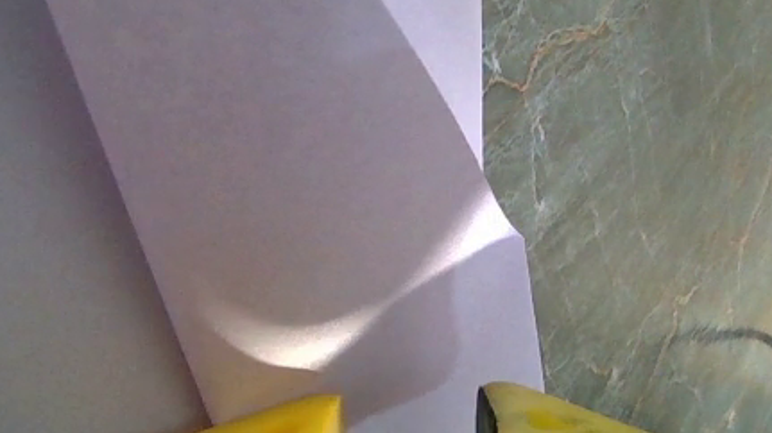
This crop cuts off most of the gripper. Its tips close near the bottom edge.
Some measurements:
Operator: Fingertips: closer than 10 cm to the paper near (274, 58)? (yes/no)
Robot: Yes.
